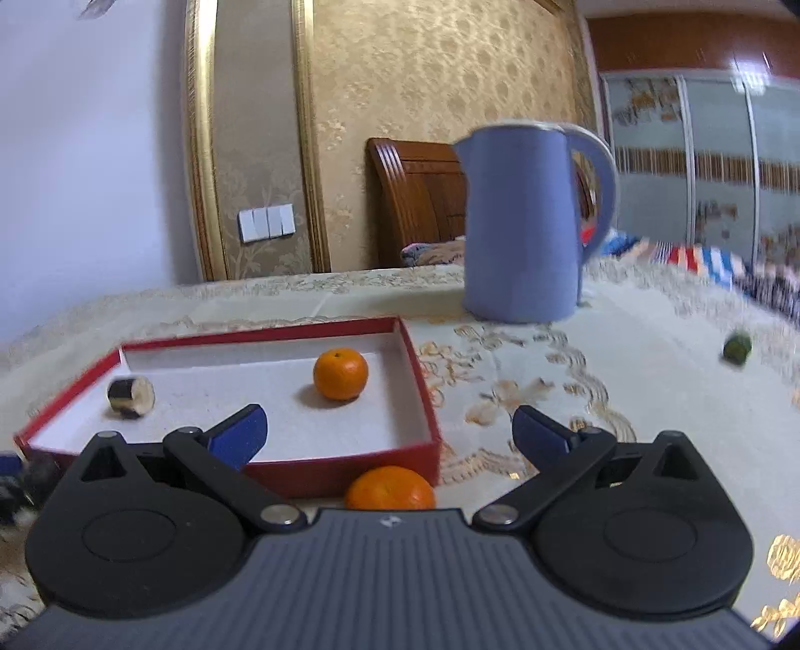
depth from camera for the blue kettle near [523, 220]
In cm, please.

38.2 cm

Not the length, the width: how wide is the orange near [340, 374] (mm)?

43 mm

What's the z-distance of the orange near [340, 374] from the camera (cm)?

27.0 cm

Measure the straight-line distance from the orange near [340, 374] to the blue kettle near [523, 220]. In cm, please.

26.0 cm

